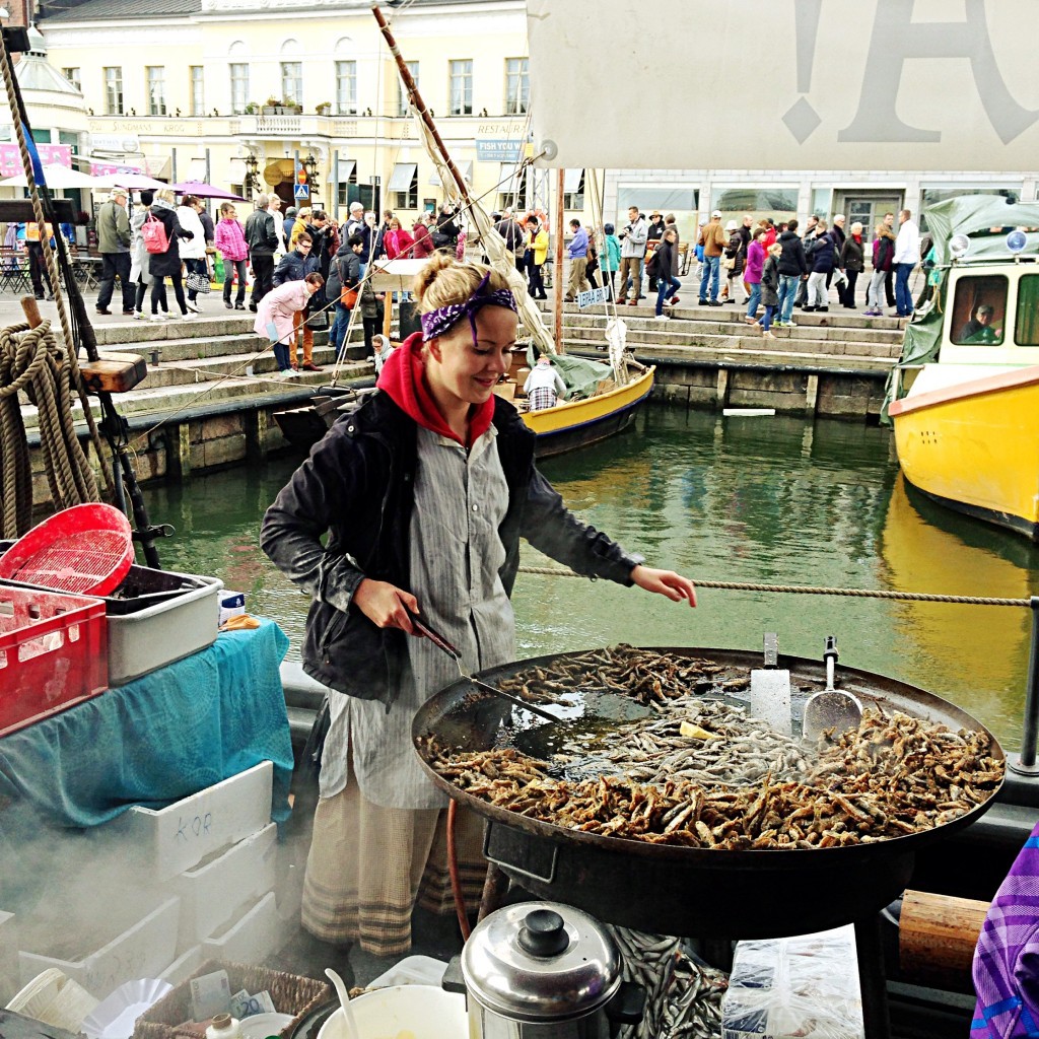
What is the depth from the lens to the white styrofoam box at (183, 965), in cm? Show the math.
Edge pixels: (161, 979), (203, 947)
Actual size parallel to the image plane ≈ 15.0 cm
Apparent size = √((203 − 161)² + (979 − 947)²) = 53 px
Focal length ≈ 1050 px
Distance from the camera = focal length × actual size / apparent size = 1050 × 15.0 / 53 = 297.2 cm
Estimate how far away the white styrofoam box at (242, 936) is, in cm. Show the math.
Edge pixels: (202, 955), (275, 900)
Actual size parallel to the image plane ≈ 27.4 cm
Apparent size = √((275 − 202)² + (955 − 900)²) = 91 px
Distance from the camera = focal length × actual size / apparent size = 1050 × 27.4 / 91 = 316.2 cm
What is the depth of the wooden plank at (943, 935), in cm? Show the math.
Edge pixels: (946, 895), (929, 984)
Actual size parallel to the image plane ≈ 22.9 cm
Apparent size = √((946 − 929)² + (984 − 895)²) = 91 px
Distance from the camera = focal length × actual size / apparent size = 1050 × 22.9 / 91 = 264.2 cm
